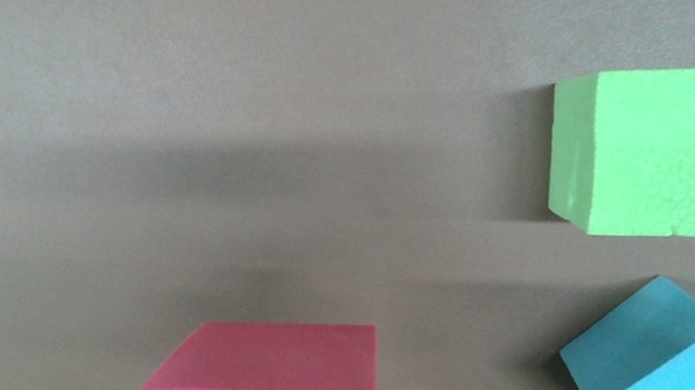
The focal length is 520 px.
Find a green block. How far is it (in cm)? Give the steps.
Position in the image: (640, 136)
Edge pixels: (639, 70), (639, 234)
Apparent span = 234 − 70 = 164 px
True span ≈ 6.0 cm
Distance = focal length × true span ÷ apparent span = 520 × 6.0 ÷ 164 = 19.0 cm
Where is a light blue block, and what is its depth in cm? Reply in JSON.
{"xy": [648, 366], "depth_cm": 21.1}
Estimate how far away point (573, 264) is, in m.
0.256
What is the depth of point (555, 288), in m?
0.261
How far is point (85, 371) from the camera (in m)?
0.343
